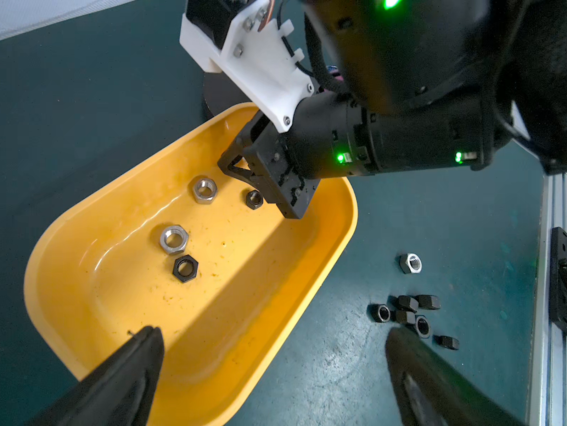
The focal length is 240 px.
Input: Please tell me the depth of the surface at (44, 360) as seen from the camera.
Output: ~0.17m
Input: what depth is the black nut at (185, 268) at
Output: ~0.22m
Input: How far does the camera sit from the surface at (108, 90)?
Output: ~0.25m
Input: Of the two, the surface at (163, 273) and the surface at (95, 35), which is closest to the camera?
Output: The surface at (163, 273)
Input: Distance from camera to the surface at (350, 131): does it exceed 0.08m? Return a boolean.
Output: True
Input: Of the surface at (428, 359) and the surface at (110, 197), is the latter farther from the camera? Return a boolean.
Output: True
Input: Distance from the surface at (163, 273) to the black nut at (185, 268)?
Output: ~0.02m
